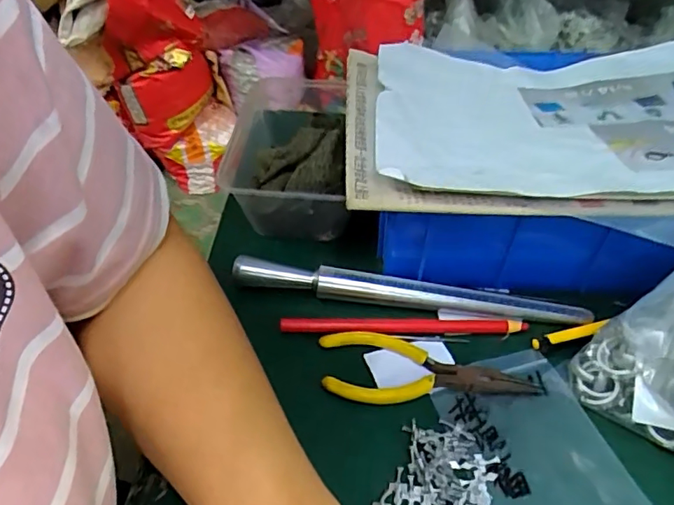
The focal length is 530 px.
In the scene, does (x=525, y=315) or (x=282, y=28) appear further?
(x=282, y=28)

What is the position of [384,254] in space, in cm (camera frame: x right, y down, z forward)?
(3.3, 0.1, 37.8)

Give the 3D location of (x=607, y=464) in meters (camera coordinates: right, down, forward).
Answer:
(0.147, 0.115, 0.292)

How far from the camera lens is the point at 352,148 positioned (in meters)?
0.344

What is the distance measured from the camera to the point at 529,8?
173.8cm

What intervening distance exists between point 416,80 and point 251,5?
96.00 inches

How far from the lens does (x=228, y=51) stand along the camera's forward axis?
191.9 centimetres

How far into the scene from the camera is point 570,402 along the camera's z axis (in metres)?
0.318

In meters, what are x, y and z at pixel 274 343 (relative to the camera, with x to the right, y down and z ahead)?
(-0.042, 0.061, 0.351)

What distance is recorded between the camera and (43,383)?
18.5 cm

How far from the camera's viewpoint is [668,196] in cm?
29.4

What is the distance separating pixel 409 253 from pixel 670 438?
0.183m

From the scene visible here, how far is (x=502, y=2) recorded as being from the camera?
67.90 inches

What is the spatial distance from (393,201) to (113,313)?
16.1cm

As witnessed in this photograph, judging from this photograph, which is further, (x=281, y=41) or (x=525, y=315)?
(x=281, y=41)

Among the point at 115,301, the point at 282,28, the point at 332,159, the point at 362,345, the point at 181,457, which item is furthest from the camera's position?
the point at 282,28

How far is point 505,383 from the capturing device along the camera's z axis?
32.4 cm

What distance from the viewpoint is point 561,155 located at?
34.2 centimetres

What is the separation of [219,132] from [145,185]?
1678mm

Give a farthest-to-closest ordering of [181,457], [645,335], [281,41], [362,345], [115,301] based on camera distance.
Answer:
[281,41], [362,345], [645,335], [115,301], [181,457]

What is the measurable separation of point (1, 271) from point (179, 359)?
3.64 inches

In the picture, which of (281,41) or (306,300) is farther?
(281,41)

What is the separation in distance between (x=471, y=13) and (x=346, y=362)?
5.667 feet
